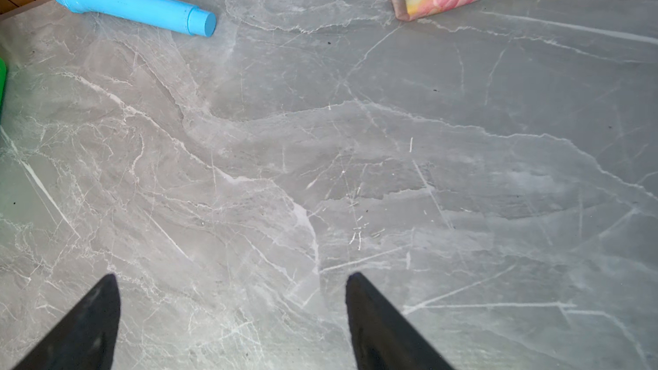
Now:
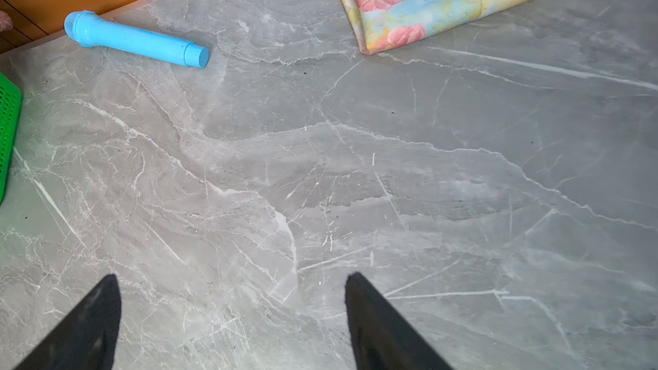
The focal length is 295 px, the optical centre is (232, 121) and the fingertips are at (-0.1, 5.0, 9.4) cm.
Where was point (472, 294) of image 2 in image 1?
[530, 306]
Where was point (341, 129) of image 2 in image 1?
[373, 108]
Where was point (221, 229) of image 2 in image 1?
[231, 221]
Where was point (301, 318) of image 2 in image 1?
[324, 325]
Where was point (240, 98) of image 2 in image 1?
[252, 72]
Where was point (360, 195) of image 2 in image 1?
[394, 186]
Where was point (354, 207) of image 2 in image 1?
[387, 200]
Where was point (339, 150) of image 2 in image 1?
[370, 133]
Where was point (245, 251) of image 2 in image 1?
[259, 247]
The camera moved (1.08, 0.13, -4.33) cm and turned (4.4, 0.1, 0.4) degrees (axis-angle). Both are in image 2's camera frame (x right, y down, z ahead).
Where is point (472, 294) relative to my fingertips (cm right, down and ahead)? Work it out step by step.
Same point in image 1: (530, 306)
Lens distortion: small
Corrected for the turn = (530, 306) rotated by (-4.4, -0.1, -0.4) degrees = (546, 337)
Shift in x = 546 - 472 = 74 px
Pixels from centre = 546 - 232 = 314 px
Depth = (focal length · move right - pixels from centre · move ahead) / shift = (295 · 1.08 - 314 · (-4.33)) / 74 = (318.6 - (-1359.62)) / 74 = 1678.22 / 74 = 22.7 cm
Right of the camera ≈ 18.6 cm
Down from the camera ≈ 12.6 cm
Offset = (right, down, depth) - fingertips = (18.6, 12.6, 22.7) - (-0.1, 5.0, 9.4) = (18.7, 7.6, 13.3) cm
Between the fingers? no
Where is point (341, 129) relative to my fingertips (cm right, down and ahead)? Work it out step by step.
Same point in image 1: (373, 108)
Lens distortion: small
Corrected for the turn = (373, 108) rotated by (-4.4, -0.1, -0.4) degrees = (372, 130)
Shift in x = 372 - 341 = 31 px
Pixels from centre = 372 - 232 = 140 px
Depth = (focal length · move right - pixels from centre · move ahead) / shift = (295 · 1.08 - 140 · (-4.33)) / 31 = (318.6 - (-606.2)) / 31 = 924.8 / 31 = 29.8 cm
Right of the camera = (x - centre x) · depth / focal length = (341 - 232) · 29.8 / 295 = 11.0 cm
Down from the camera = (y - centre y) · depth / focal length = (129 - 121) · 29.8 / 295 = 0.8 cm
Offset = (right, down, depth) - fingertips = (11.0, 0.8, 29.8) - (-0.1, 5.0, 9.4) = (11.1, -4.2, 20.4) cm
Between the fingers? no
